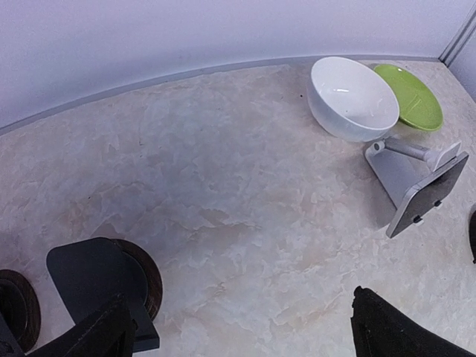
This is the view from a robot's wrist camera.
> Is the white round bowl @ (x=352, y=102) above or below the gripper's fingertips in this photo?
Above.
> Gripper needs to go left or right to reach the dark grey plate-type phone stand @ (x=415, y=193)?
Right.
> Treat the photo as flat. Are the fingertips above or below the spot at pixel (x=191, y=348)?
Above.
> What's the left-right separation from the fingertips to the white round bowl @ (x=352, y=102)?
Right by 151 millimeters.
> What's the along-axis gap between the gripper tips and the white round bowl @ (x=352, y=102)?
Approx. 264 millimeters.
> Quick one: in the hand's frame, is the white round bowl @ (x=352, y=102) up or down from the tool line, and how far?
Up by 40 millimeters.
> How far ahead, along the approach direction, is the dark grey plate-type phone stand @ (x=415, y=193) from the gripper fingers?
Approx. 107 millimeters.
